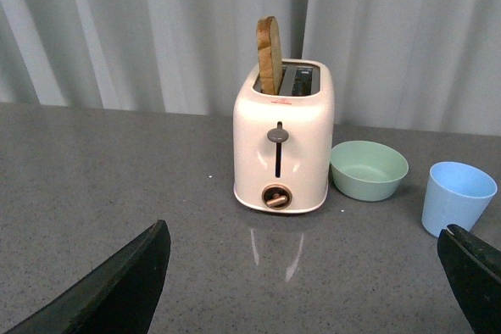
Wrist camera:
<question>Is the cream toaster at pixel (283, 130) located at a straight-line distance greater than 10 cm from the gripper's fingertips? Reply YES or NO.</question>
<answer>YES</answer>
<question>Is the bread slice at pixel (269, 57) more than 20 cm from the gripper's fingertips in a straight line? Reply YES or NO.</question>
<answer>YES</answer>
